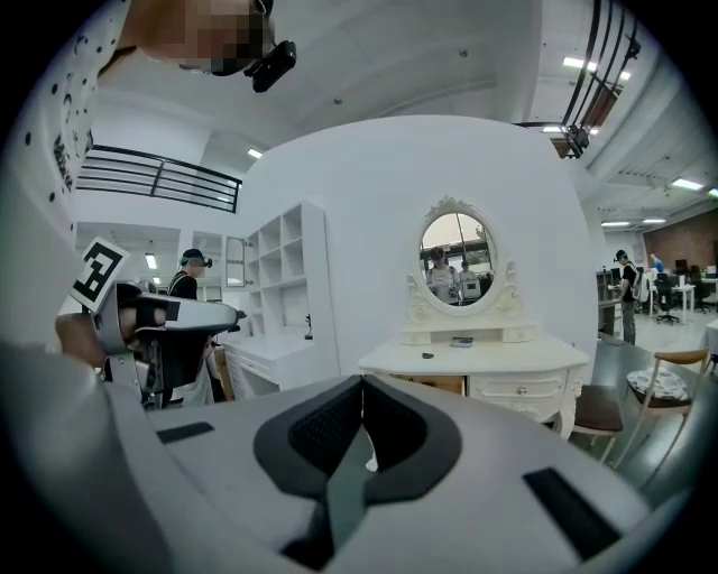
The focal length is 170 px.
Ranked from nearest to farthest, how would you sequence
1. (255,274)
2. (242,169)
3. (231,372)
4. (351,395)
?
(351,395) < (231,372) < (255,274) < (242,169)

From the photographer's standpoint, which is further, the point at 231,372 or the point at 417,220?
the point at 231,372

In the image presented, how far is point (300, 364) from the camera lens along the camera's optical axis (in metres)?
1.07

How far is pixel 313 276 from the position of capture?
50.65 inches

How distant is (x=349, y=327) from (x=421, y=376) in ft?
2.61

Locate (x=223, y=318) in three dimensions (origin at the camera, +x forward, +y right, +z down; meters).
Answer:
(0.153, -0.148, 0.030)

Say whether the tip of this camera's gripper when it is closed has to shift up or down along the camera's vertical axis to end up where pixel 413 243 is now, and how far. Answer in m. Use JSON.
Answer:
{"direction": "up", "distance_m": 0.352}

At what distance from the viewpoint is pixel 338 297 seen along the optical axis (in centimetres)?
139.8

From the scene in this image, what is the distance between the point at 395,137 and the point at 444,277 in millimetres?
1180

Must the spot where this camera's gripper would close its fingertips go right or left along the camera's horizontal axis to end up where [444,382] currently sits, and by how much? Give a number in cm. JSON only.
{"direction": "right", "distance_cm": 34.0}

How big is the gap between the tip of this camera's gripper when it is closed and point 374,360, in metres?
0.74

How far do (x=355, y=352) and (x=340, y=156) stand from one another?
1.78 meters

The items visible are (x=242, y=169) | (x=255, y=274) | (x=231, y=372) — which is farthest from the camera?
(x=242, y=169)

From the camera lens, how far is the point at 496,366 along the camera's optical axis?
50.0 centimetres

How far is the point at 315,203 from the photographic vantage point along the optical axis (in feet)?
4.96

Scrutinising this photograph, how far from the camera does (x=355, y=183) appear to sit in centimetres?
127.9

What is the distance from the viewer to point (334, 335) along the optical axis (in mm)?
1424

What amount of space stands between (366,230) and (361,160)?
649 millimetres

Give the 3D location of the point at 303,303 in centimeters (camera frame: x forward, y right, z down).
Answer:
(161.1, -56.3, 12.0)

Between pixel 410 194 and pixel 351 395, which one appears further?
pixel 410 194

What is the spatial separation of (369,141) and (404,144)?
0.34 meters

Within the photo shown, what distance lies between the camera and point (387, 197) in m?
1.14

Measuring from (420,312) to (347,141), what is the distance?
166.4 centimetres

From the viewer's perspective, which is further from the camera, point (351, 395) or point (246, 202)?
point (246, 202)

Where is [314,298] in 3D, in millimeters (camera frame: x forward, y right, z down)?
(1273, -354, 60)

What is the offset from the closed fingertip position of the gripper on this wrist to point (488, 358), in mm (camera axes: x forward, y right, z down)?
(473, 535, 226)

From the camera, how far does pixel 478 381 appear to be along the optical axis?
519 millimetres
